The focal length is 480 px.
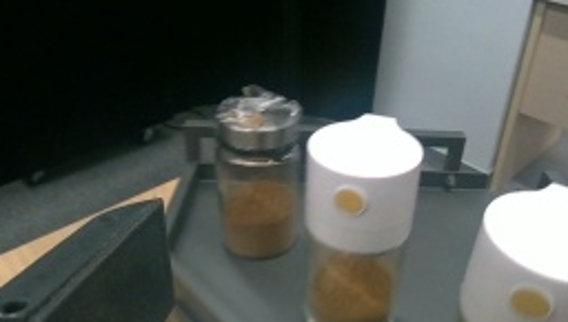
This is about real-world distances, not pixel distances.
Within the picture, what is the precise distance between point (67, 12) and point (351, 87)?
1.079m

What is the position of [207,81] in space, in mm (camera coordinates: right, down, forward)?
(-310, -332, 2100)

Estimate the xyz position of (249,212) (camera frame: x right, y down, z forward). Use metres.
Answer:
(-0.023, 0.037, 0.353)

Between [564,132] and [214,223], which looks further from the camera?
[564,132]

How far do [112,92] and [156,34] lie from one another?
267 millimetres

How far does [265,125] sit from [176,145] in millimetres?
1959

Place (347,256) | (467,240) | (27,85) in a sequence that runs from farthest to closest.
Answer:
(27,85) > (467,240) > (347,256)

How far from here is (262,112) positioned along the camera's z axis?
347 millimetres

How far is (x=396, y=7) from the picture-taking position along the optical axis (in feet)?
6.120

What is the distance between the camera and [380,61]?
6.635 ft

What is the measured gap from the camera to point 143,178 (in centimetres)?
200.6

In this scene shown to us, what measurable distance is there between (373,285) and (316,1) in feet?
5.903

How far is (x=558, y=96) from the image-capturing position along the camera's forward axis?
1.418 m

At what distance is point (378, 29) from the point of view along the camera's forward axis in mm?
1975

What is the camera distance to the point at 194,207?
42.5cm

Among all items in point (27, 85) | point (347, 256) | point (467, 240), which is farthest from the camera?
point (27, 85)

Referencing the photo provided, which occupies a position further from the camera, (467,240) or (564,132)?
(564,132)

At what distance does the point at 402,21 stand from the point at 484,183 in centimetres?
154.4

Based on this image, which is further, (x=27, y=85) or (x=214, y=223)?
(x=27, y=85)

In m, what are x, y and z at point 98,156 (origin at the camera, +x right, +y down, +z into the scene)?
(-0.767, -0.016, 2.153)

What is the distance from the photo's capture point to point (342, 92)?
210.7 cm

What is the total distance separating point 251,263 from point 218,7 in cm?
176.5

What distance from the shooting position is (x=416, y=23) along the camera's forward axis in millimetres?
1808
